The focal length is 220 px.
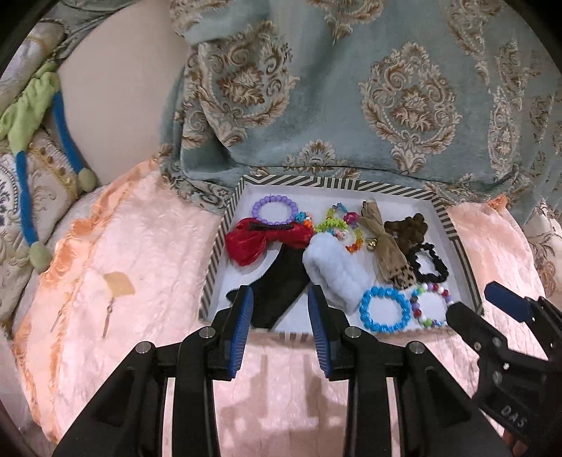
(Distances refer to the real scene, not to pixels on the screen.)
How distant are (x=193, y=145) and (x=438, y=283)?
436 mm

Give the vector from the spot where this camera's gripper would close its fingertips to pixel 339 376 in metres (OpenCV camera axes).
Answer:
(0.021, 0.015, -0.067)

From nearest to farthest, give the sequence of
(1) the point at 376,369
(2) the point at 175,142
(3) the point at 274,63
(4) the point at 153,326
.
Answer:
(1) the point at 376,369 → (4) the point at 153,326 → (3) the point at 274,63 → (2) the point at 175,142

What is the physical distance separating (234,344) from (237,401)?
0.14 m

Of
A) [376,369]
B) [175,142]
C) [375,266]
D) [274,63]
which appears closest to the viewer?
[376,369]

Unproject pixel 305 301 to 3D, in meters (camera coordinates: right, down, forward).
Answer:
(0.027, 0.073, 0.230)

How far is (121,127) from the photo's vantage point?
14.86 inches

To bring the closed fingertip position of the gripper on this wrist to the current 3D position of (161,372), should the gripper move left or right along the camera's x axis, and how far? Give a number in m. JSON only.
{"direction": "left", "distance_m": 0.046}

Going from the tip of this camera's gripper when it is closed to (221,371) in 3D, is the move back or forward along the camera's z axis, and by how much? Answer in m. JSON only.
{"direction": "back", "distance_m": 0.068}

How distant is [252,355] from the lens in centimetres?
18.8

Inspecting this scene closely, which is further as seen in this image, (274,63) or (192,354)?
(274,63)

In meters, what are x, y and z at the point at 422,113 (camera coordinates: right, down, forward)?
(0.255, -0.221, 0.280)

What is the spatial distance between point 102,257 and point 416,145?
0.58m

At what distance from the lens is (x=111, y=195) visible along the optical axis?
36.5 centimetres

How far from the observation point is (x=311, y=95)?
29.4 centimetres

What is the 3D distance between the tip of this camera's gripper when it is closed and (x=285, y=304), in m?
0.09

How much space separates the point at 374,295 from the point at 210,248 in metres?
0.21

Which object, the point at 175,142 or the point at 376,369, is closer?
the point at 376,369

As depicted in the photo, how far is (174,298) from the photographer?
8.92 inches

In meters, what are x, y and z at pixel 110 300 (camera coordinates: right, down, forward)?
(-0.239, 0.090, 0.222)

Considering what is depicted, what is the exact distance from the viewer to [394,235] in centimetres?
27.0

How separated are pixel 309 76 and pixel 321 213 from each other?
0.22 metres

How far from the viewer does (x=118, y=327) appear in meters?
0.20

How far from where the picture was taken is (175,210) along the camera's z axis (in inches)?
13.19

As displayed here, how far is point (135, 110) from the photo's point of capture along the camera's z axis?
1.163 ft

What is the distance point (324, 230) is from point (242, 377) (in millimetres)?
207
